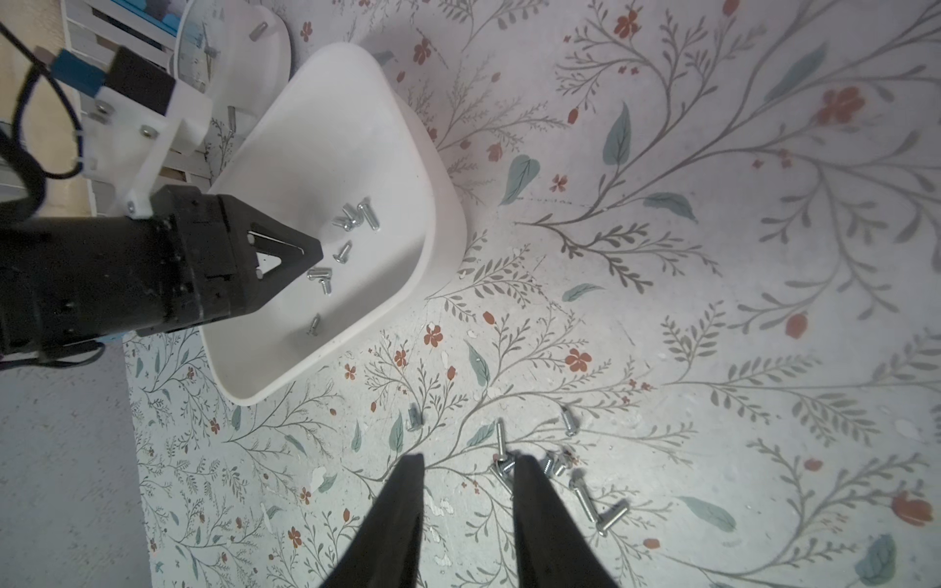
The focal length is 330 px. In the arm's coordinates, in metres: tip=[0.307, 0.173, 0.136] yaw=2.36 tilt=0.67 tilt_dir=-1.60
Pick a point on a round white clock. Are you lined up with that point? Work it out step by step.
Round white clock: pixel (235, 56)
Where the gripper would land if it went straight down: (564, 377)
Offset right in the picture ≈ -0.262 m
Offset up in the picture ≈ 0.232 m
Picture right, in the arm's axes = (cos(yaw), sin(yaw)) = (cos(2.36), sin(2.36)) = (-0.710, 0.704)
Picture up, in the arm's axes = (-sin(yaw), cos(yaw)) = (-0.704, -0.710)
Move = offset right * picture right + offset up * picture up = -0.262 * (-0.710, 0.704) + 0.232 * (-0.704, -0.710) = (0.023, -0.349) m
Goal = tip + move = (0.307, 0.173) + (0.023, -0.349) = (0.330, -0.176) m
Distance to move = sqrt(0.023^2 + (-0.349)^2) = 0.350 m
Lined up (within 0.02 m)? 0.350 >= 0.02, so no
